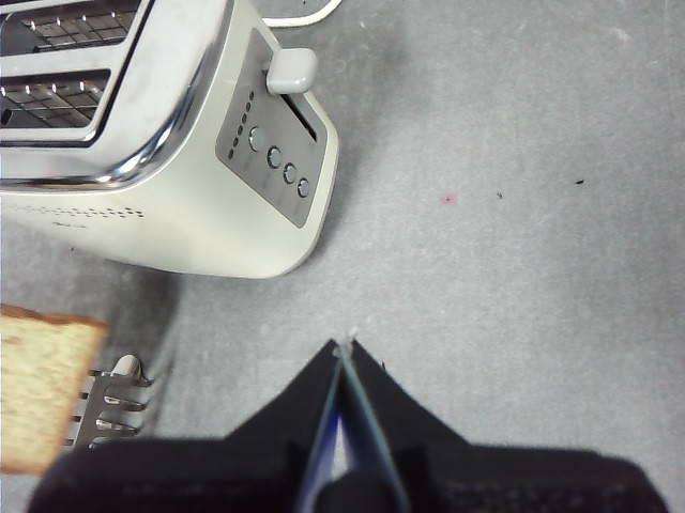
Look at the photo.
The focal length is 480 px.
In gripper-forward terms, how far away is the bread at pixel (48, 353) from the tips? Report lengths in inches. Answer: around 4.6 inches
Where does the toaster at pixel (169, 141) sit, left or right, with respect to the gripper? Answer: left
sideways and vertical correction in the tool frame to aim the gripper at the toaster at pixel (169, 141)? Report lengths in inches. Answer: left 3.4 inches, up 1.6 inches
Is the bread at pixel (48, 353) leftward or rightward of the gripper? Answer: left
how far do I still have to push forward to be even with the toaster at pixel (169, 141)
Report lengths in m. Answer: around 0.118 meters
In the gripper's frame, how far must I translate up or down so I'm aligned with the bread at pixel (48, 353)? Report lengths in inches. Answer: down 3.0 inches
